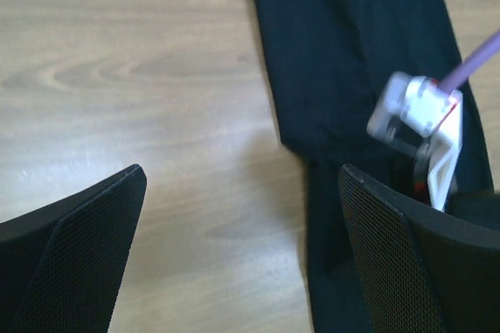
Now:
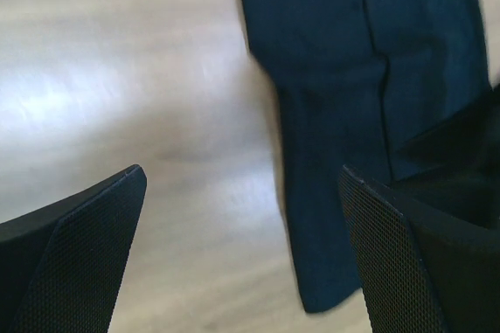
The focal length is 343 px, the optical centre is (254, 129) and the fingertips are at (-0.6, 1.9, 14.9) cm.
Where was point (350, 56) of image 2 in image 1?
[364, 141]
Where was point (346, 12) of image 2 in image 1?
[360, 107]
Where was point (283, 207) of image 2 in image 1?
[305, 273]
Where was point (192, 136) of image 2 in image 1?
[234, 217]
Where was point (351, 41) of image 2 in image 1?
[365, 129]
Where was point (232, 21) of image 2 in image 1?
[268, 119]
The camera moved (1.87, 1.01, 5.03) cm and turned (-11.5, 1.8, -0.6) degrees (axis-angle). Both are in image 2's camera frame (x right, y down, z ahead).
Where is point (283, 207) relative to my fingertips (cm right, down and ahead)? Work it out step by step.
Match in image 1: (305, 273)
Lens distortion: too large to triangulate
Depth ≈ 27.8 cm
Right of the camera = (x − centre x) × depth / focal length = (283 − 254) × 27.8 / 343 = 2.4 cm
Down from the camera = (y − centre y) × depth / focal length = (207 − 129) × 27.8 / 343 = 6.3 cm
Offset = (right, down, depth) − fingertips = (2.4, 6.3, 27.8) − (-0.6, 1.9, 14.9) = (3.0, 4.4, 12.9) cm
Between the fingers? no
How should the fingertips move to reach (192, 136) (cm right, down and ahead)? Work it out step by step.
Match in image 1: (234, 217)
Lens distortion: small
With the camera's turn undone = (234, 217) rotated by (11.5, -1.8, 0.6) degrees = (223, 146)
Shift in x = 223 − 192 = 31 px
Pixels from centre = 223 − 254 = -31 px
Depth = (focal length × move right − pixels from centre × move ahead) / shift = (343 × 1.87 − (-31) × 5.03) / 31 = (641.41 − (-155.93)) / 31 = 797.34 / 31 = 25.7 cm
Right of the camera = (x − centre x) × depth / focal length = (192 − 254) × 25.7 / 343 = -4.6 cm
Down from the camera = (y − centre y) × depth / focal length = (136 − 129) × 25.7 / 343 = 0.5 cm
Offset = (right, down, depth) − fingertips = (-4.6, 0.5, 25.7) − (-0.6, 1.9, 14.9) = (-4.0, -1.4, 10.8) cm
Between the fingers? no
